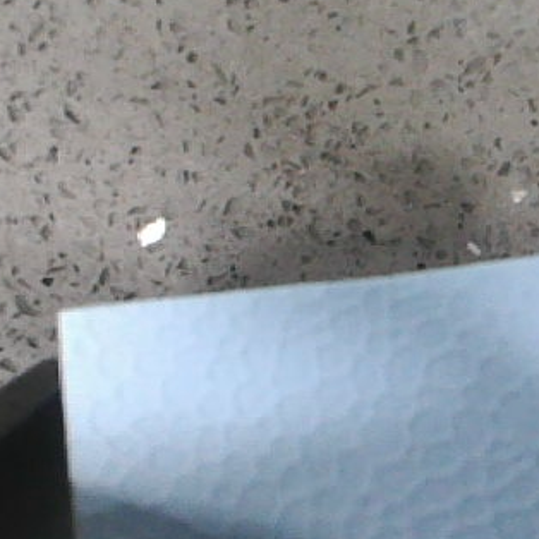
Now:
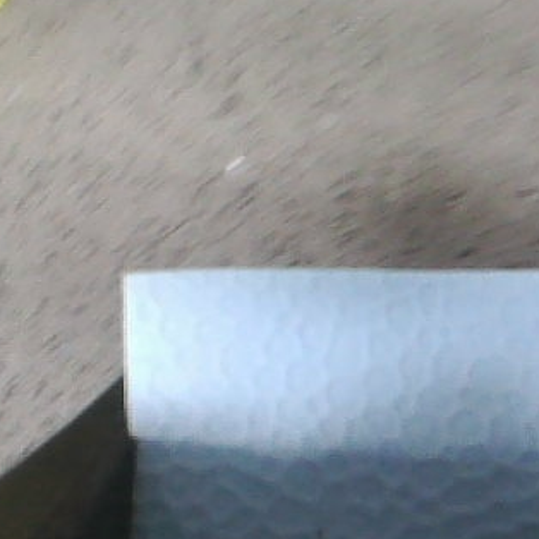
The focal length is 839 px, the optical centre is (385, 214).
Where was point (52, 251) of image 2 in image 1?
[163, 76]
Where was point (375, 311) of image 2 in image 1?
moved
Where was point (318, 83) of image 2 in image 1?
out of view
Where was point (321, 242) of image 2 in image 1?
out of view
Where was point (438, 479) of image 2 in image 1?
moved
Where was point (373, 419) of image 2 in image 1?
moved
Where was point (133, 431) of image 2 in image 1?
on the gripper
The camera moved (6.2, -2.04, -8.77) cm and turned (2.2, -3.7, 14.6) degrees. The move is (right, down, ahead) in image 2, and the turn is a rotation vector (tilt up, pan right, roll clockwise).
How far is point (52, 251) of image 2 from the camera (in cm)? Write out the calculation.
Match in image 1: (163, 76)
Lens distortion: small
Corrected for the turn = (163, 76) rotated by (-2.2, 3.7, -14.6) degrees = (197, 163)
Disparity in x = 197 − 52 = 145 px
Pixels from centre = 197 − 385 = -188 px
Depth = (focal length × move right − pixels from centre × move ahead) / disparity = (839 × 6.2 − (-188) × (-8.77)) / 145 = (5201.8 − 1648.76) / 145 = 3553.04 / 145 = 24.5 cm
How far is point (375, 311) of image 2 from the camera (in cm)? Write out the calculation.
Match in image 1: it moved, so can't triangulate
Depth by eye ≈ 9.3 cm
